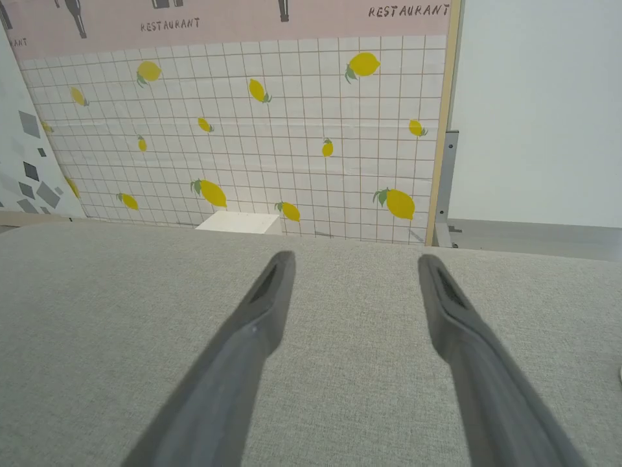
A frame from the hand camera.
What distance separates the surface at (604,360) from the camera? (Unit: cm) 22.9
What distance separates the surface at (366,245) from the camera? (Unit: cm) 42.8
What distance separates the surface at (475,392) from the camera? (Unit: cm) 6.4
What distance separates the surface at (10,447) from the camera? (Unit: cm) 22.2
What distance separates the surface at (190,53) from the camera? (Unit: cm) 86.6
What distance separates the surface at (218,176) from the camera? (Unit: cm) 103.6
